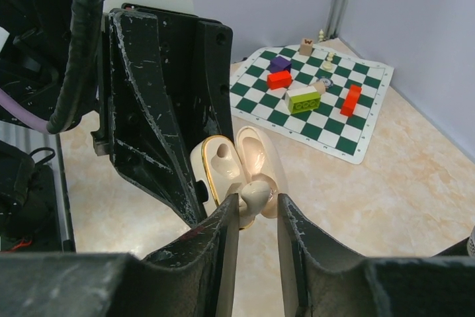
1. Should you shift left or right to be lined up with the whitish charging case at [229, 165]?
left
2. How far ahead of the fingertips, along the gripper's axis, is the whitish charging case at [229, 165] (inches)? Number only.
0.7
